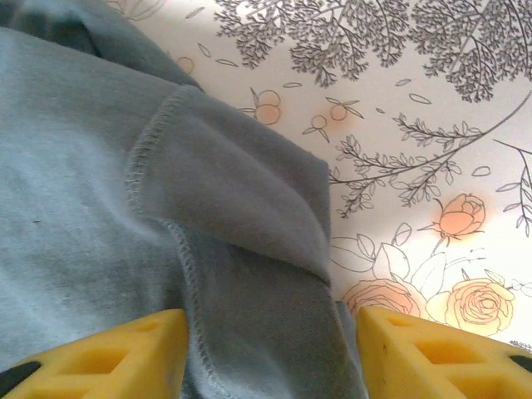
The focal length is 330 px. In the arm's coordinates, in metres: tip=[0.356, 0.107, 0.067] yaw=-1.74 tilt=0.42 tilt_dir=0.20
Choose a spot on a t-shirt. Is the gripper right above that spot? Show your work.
T-shirt: at (83, 166)
Going straight down, the gripper lands at: (272, 322)
Error right in the image ≈ -0.053 m
Error up in the image ≈ 0.046 m
Image right, in the arm's axes = (cos(yaw), sin(yaw)) = (cos(-1.74), sin(-1.74)) = (-0.168, -0.986)
Image up, in the arm's axes = (-sin(yaw), cos(yaw)) = (0.986, -0.168)
Move = error right · image right + error up · image up = -0.053 · (-0.168, -0.986) + 0.046 · (0.986, -0.168) = (0.054, 0.045) m
New position = tip + move = (0.356, 0.107) + (0.054, 0.045) = (0.410, 0.152) m
Length of the move = √(0.054² + 0.045²) = 0.070 m
Lined up (within 0.02 m)? 0.070 ≥ 0.02, so no
